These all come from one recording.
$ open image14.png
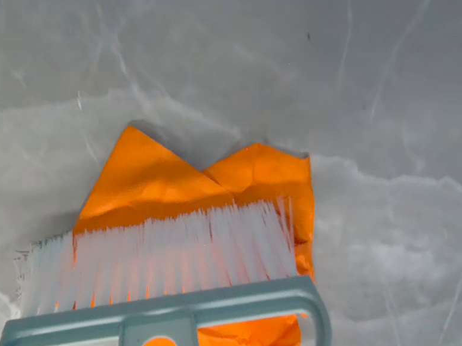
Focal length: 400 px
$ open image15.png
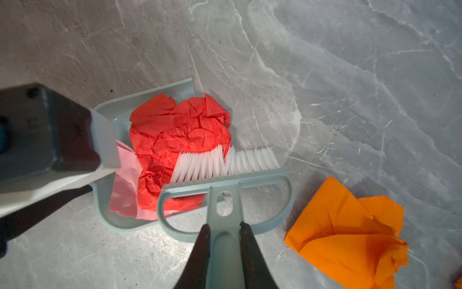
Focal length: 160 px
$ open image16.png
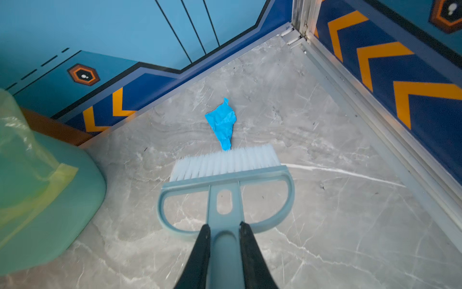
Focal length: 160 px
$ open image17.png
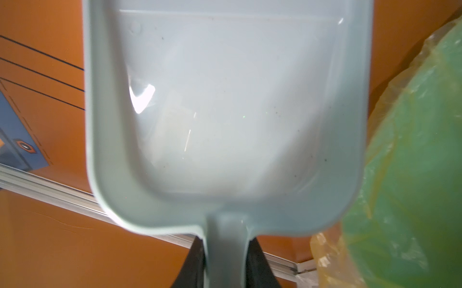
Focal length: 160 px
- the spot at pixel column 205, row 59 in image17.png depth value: 86 mm
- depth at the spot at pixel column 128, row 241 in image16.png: 294 mm
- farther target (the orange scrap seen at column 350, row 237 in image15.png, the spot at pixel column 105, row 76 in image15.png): The spot at pixel column 105, row 76 in image15.png
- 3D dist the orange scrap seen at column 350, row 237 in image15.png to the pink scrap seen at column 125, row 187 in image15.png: 221 mm
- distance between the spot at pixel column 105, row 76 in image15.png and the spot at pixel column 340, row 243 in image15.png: 301 mm
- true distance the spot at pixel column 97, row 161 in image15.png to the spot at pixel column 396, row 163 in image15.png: 271 mm
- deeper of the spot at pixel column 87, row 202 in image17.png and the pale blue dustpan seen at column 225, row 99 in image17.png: The spot at pixel column 87, row 202 in image17.png
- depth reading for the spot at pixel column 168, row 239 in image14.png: 149 mm
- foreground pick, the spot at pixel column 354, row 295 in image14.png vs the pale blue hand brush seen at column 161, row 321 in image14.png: The pale blue hand brush seen at column 161, row 321 in image14.png
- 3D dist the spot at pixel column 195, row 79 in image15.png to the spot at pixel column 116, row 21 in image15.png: 120 mm
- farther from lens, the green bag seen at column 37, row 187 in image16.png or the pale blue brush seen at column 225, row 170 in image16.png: The green bag
